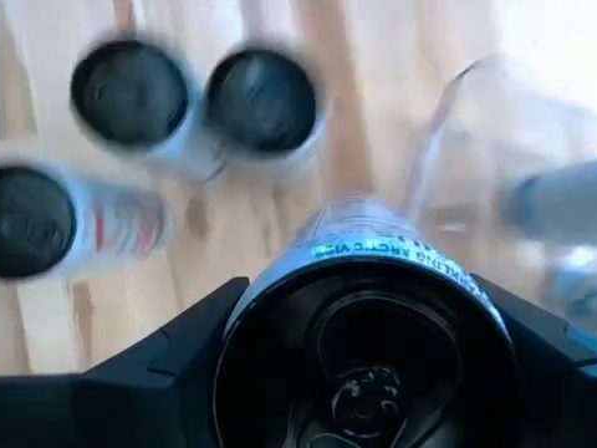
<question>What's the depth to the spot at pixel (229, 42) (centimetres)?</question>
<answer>34.2 centimetres.</answer>
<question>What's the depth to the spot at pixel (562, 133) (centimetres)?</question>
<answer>34.6 centimetres.</answer>
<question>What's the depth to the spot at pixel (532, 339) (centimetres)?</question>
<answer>6.8 centimetres.</answer>
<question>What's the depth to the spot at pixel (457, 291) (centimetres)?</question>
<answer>7.0 centimetres.</answer>
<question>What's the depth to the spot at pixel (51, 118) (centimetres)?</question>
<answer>33.9 centimetres.</answer>
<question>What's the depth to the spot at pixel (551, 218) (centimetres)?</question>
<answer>26.5 centimetres.</answer>
